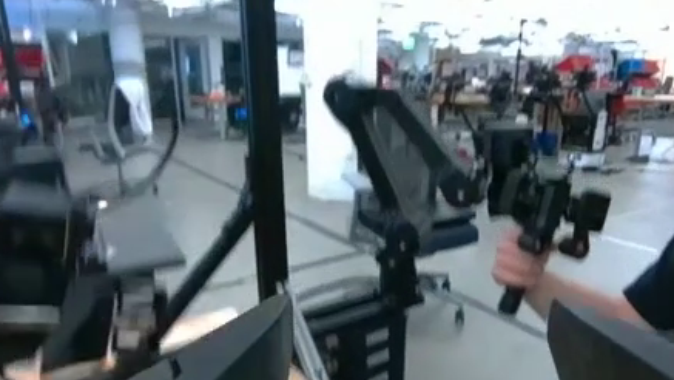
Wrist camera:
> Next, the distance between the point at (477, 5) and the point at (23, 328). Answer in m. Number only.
5.50
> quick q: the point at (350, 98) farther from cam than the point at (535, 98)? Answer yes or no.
no
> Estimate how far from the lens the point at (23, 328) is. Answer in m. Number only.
0.35
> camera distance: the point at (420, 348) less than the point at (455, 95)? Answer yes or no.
yes
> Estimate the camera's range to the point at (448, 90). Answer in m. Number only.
5.27
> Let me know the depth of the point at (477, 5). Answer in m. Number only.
5.20
